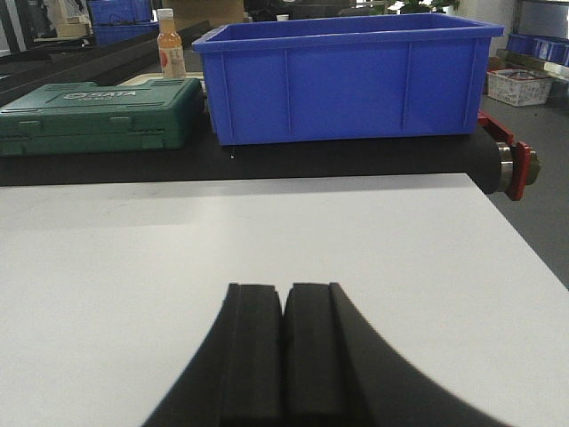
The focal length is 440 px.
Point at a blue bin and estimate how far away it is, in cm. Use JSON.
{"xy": [384, 75], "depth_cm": 69.8}
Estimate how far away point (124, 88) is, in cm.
88.7
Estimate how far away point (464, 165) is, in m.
0.707
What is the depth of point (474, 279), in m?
0.460
